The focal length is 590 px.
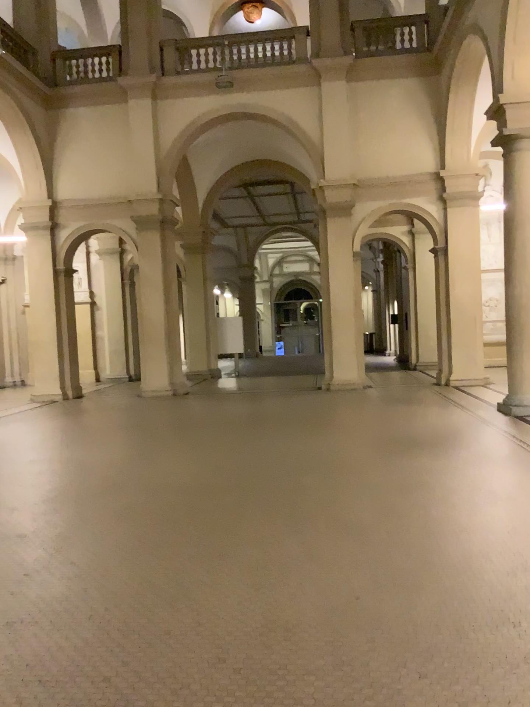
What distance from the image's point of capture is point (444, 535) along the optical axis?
3.94m

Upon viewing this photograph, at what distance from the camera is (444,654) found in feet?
8.43

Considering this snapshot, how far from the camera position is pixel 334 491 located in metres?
5.00

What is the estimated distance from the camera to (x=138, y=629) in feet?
9.46

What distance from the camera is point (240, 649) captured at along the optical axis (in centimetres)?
267

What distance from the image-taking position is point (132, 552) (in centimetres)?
389

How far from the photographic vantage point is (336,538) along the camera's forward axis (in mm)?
3975

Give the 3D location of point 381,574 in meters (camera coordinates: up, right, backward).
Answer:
(-1.32, 0.68, -3.39)

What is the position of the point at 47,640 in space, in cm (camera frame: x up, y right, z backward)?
(-141, -104, -282)

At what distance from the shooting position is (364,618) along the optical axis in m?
2.90

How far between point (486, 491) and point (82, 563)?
315 cm

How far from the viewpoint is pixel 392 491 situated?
4918 mm

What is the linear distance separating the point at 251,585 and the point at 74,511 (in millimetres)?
2069

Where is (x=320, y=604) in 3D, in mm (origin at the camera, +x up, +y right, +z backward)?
(-1346, 293, -3055)
